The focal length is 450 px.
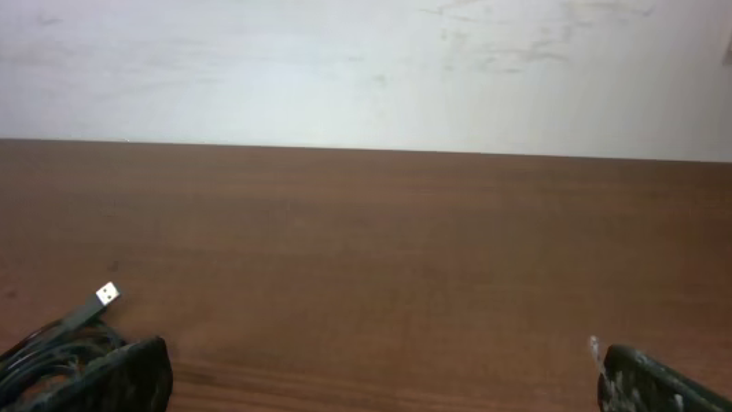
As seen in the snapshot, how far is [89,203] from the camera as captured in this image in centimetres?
52.4

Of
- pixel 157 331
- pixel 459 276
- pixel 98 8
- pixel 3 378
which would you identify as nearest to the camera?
pixel 3 378

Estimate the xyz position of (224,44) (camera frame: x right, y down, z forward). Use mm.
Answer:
(-186, -213, 594)

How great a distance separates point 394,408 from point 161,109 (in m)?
0.56

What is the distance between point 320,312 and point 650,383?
0.30 m

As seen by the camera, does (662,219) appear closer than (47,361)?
No

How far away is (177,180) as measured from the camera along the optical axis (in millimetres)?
566

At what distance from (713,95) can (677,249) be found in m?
0.26

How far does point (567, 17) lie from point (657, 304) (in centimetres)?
34.5

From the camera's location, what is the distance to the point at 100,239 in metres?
0.46

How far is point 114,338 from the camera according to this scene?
31.9 centimetres

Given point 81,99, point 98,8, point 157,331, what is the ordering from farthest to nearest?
point 81,99
point 98,8
point 157,331

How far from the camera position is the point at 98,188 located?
55.5 cm

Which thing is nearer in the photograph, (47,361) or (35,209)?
(47,361)

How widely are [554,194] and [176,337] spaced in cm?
40.8

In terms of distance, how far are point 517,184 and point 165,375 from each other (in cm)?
48.9

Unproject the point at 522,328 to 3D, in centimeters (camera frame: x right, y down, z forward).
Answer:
(11.7, 9.2, 32.7)

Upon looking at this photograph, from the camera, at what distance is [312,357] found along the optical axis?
0.31 meters

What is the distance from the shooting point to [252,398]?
288 mm

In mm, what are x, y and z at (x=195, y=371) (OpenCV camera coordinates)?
(-115, 112, 309)

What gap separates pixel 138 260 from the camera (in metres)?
0.42

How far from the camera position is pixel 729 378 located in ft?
0.92

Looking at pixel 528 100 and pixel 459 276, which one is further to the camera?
pixel 528 100
